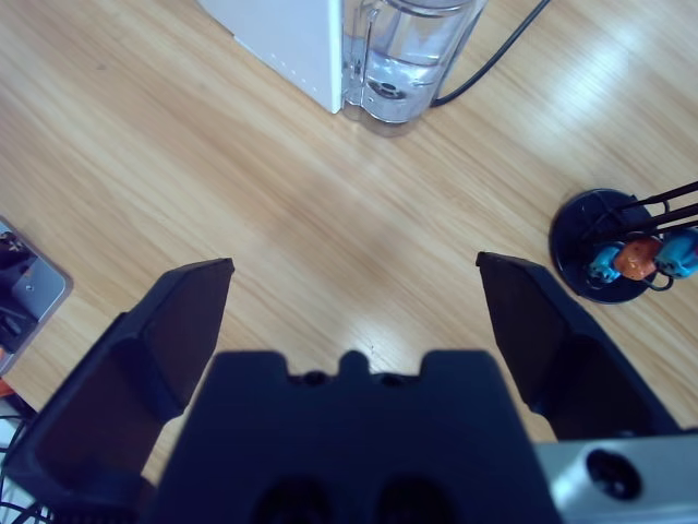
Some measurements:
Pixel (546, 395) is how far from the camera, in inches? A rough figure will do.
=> 3
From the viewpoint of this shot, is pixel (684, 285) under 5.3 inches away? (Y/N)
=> N
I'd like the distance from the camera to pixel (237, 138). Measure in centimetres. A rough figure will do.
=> 30
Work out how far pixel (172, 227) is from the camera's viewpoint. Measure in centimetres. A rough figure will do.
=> 30
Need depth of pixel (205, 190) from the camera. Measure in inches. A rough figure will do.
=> 12
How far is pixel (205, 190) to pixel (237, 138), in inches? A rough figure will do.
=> 2
